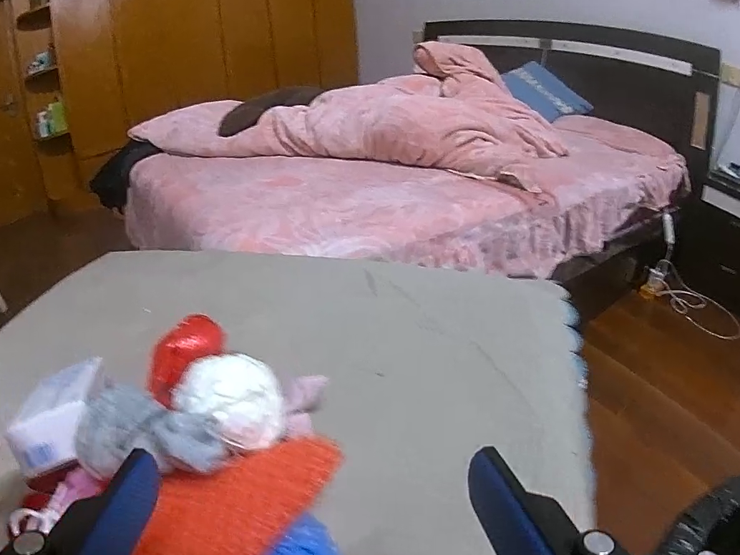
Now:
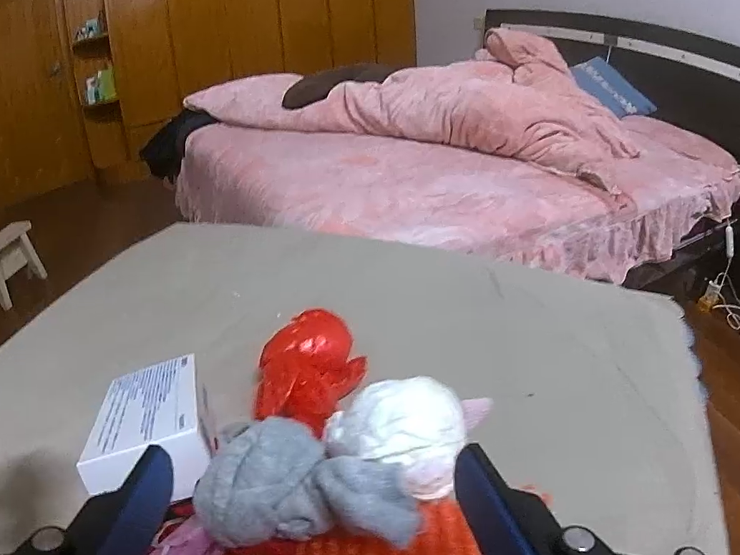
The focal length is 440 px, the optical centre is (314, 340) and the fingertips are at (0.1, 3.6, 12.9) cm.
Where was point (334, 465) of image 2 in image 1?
[166, 418]
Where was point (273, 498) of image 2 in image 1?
[117, 437]
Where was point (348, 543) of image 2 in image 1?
[181, 478]
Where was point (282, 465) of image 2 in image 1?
[124, 414]
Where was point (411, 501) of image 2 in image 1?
[217, 442]
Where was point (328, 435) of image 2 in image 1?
[173, 401]
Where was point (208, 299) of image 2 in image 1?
[124, 314]
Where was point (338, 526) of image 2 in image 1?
[169, 462]
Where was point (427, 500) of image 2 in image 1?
[242, 447]
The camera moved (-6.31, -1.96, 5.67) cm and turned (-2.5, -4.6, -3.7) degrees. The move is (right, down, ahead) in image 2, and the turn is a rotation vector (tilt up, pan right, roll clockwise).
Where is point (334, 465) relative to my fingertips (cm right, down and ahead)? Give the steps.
Same point in image 1: (166, 418)
Lens distortion: too large to triangulate
Estimated depth ≈ 14.6 cm
Right of the camera ≈ 0.7 cm
Down from the camera ≈ 4.3 cm
Offset = (right, down, depth) - fingertips = (0.7, 4.3, 14.6) - (0.1, 3.6, 12.9) = (0.6, 0.7, 1.7) cm
Between the fingers? maybe
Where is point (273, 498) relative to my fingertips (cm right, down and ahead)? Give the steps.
Same point in image 1: (117, 437)
Lens distortion: too large to triangulate
Estimated depth ≈ 13.4 cm
Right of the camera ≈ -1.3 cm
Down from the camera ≈ 5.0 cm
Offset = (right, down, depth) - fingertips = (-1.3, 5.0, 13.4) - (0.1, 3.6, 12.9) = (-1.4, 1.4, 0.5) cm
Between the fingers? maybe
